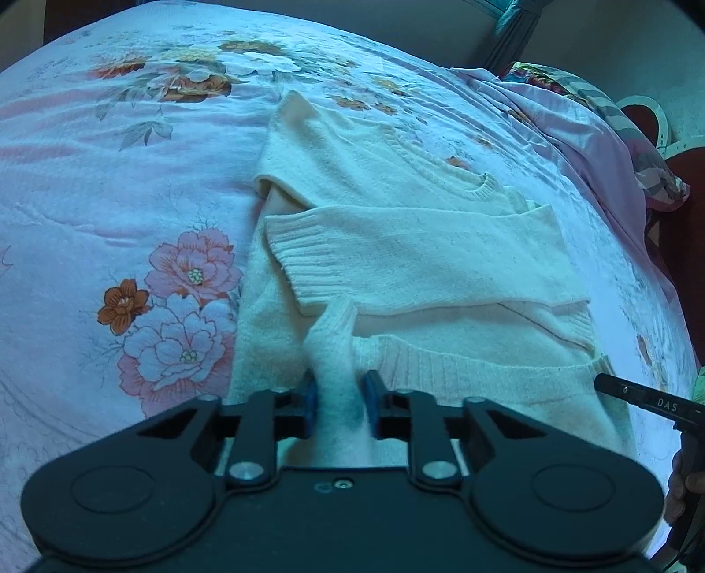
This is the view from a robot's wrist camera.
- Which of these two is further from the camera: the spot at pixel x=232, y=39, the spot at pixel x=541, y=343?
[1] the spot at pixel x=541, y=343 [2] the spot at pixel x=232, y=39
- [2]
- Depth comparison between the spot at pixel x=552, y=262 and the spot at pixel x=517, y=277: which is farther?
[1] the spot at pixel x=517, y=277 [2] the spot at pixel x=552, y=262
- [2]
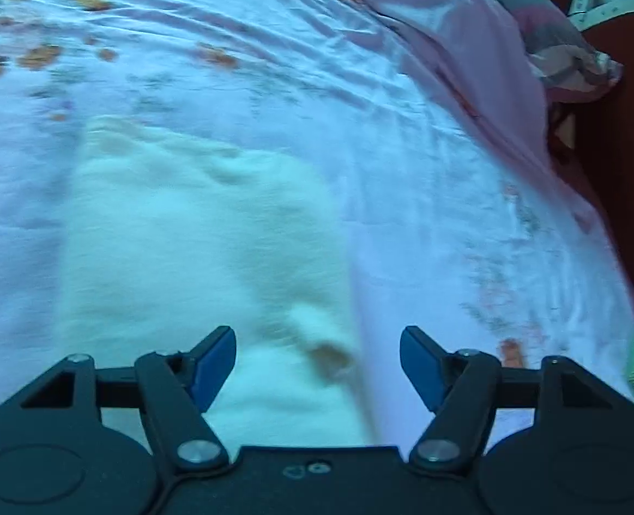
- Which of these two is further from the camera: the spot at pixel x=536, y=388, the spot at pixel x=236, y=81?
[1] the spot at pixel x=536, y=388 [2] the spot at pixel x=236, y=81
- [2]
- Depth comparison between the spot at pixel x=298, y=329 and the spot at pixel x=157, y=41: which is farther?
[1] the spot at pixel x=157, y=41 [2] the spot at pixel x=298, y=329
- [1]
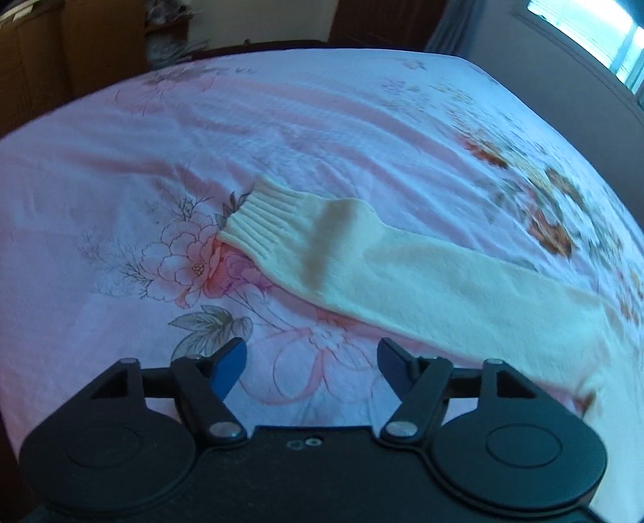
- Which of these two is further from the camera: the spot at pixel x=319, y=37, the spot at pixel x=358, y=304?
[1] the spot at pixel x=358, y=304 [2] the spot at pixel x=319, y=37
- [2]
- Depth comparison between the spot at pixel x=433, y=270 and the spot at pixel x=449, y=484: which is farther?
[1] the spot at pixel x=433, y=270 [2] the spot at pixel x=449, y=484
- [1]
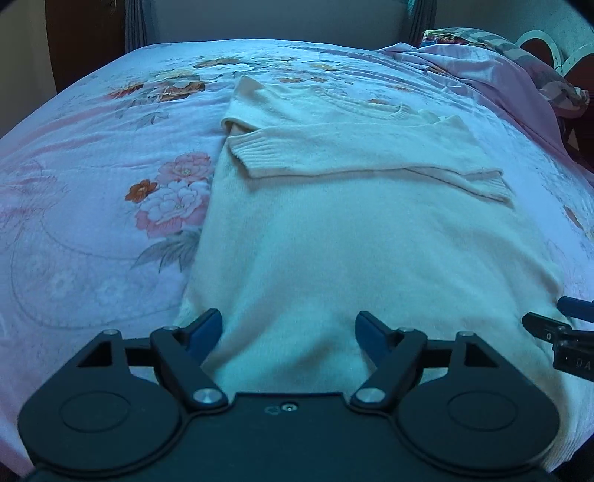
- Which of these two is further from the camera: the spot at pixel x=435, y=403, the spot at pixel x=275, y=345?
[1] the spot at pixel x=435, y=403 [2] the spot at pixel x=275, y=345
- [2]
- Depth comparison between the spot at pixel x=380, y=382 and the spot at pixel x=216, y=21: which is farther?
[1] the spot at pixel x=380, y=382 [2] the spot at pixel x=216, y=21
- [2]
